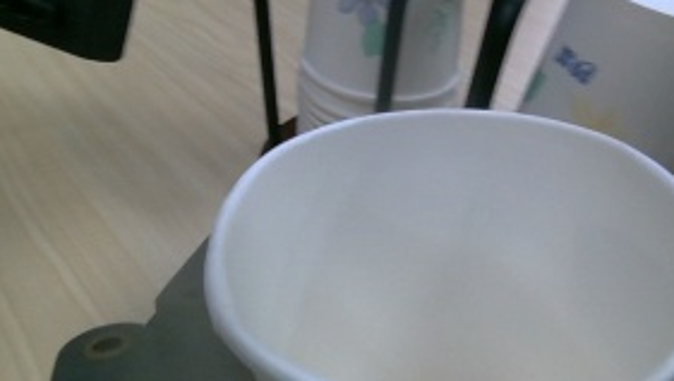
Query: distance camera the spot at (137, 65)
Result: 35.5 cm
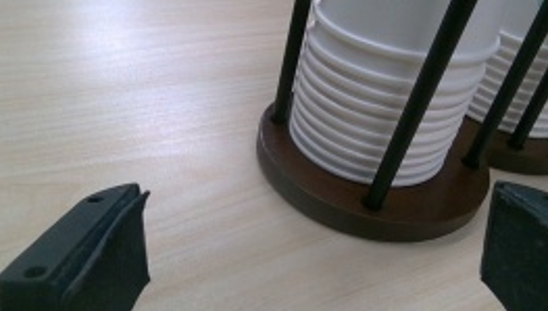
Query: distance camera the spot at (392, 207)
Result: 17.2 cm
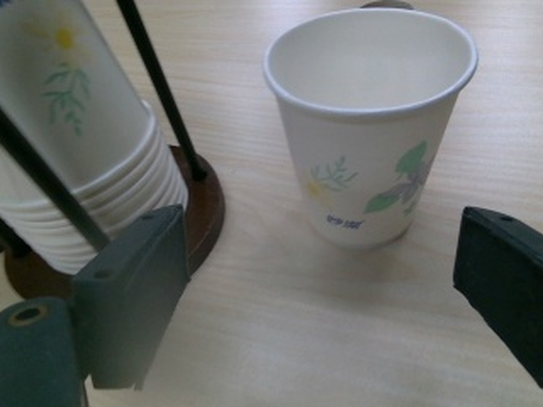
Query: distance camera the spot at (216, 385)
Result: 13.3 cm
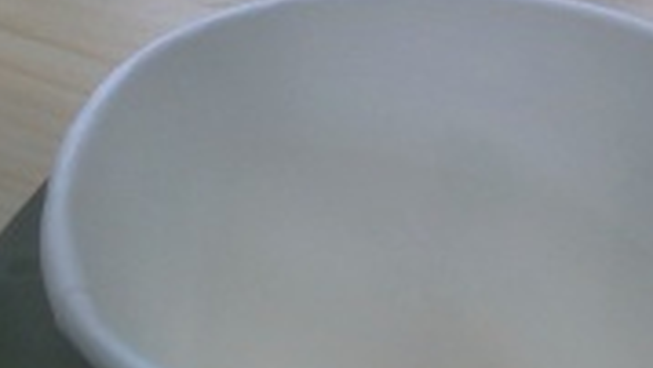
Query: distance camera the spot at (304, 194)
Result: 9.4 cm
